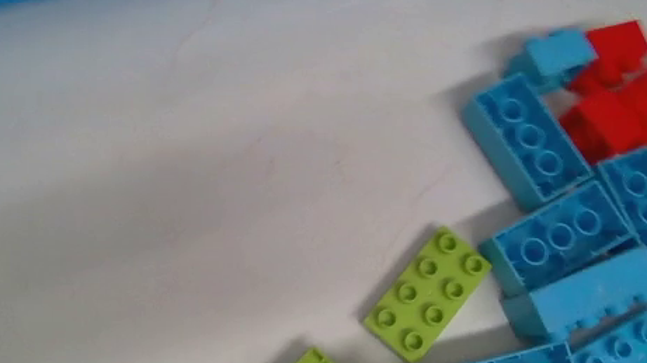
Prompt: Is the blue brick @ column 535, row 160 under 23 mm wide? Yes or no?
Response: No.

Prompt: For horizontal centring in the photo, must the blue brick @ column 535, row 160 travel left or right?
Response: left

